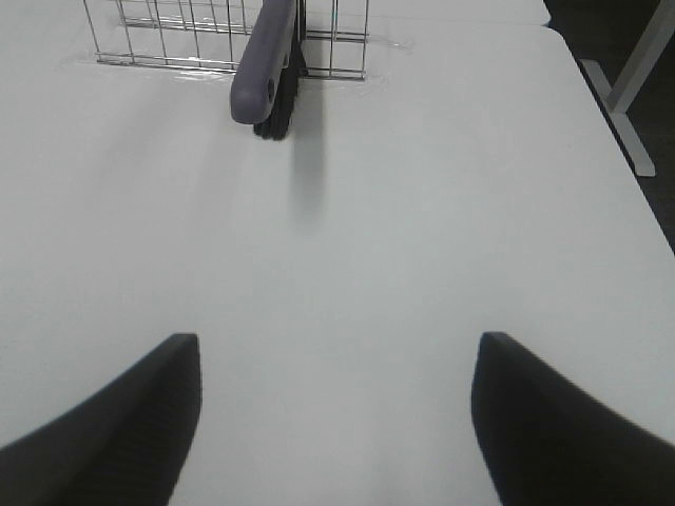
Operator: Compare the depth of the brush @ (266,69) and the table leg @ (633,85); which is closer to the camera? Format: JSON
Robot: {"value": "brush"}
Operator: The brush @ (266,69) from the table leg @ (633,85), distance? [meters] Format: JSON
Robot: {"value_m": 1.645}
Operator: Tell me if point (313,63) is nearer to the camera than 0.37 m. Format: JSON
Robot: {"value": false}
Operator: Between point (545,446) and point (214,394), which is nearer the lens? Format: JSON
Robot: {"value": "point (545,446)"}
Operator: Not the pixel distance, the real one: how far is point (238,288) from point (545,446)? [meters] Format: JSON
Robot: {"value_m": 0.339}
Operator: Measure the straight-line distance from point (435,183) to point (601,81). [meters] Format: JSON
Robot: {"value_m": 1.646}
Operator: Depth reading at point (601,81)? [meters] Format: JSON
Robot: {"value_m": 1.841}
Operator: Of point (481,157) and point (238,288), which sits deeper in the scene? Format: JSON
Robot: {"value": "point (481,157)"}
